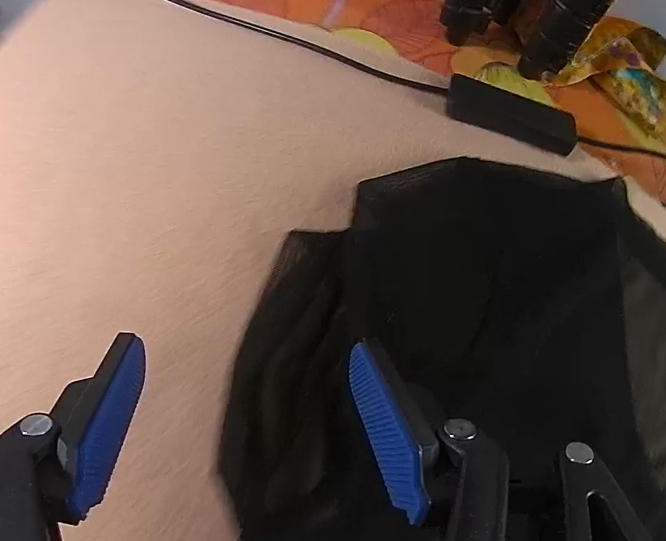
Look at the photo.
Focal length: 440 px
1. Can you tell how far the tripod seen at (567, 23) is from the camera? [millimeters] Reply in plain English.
About 166 mm.
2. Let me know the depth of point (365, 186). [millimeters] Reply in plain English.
Estimated at 183 mm.
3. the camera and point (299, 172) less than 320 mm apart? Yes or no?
yes
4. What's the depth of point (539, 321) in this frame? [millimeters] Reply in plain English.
173 mm.
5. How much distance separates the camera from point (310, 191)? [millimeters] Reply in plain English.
Around 180 mm.
